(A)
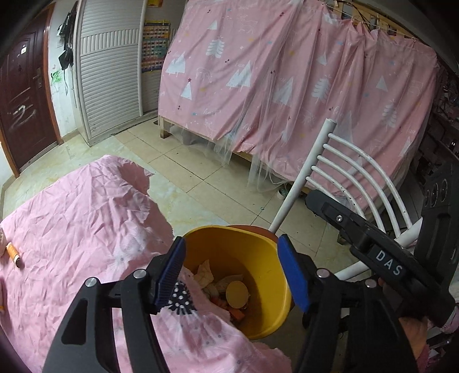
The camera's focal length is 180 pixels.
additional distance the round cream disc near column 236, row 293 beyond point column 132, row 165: 6.6 cm
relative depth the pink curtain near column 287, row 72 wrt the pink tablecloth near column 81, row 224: 71.6 cm
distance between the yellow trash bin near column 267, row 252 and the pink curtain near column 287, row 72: 109.3 cm
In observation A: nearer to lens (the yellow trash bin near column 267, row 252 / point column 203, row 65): the yellow trash bin near column 267, row 252
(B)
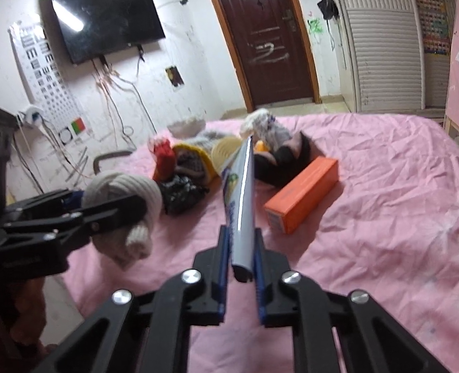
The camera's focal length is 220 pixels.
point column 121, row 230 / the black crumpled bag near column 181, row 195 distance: 9.0 cm
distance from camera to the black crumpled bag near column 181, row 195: 21.7 cm
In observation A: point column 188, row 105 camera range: 126.0 cm
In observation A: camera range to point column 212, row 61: 101.6 cm
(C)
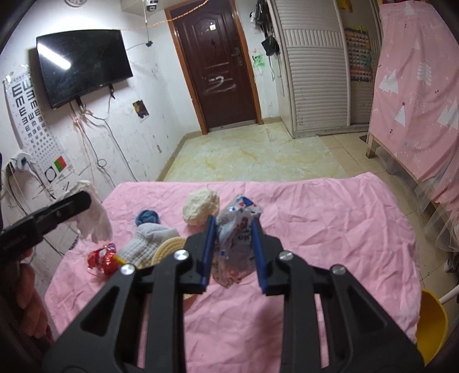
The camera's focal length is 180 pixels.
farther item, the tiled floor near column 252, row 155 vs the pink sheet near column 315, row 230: the tiled floor
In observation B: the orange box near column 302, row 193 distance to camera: 17.6 cm
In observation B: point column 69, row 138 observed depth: 86.3 cm
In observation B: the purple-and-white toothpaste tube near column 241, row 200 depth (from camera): 11.8 cm
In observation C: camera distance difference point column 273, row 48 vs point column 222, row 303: 117.6 cm
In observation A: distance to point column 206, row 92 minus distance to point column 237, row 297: 74.3 cm
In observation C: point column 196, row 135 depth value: 257.6 cm
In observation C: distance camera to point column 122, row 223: 27.4 cm
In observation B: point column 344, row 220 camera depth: 16.5 cm
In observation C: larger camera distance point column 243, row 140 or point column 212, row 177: point column 243, row 140
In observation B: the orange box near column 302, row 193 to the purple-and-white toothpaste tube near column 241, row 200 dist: 7.9 cm
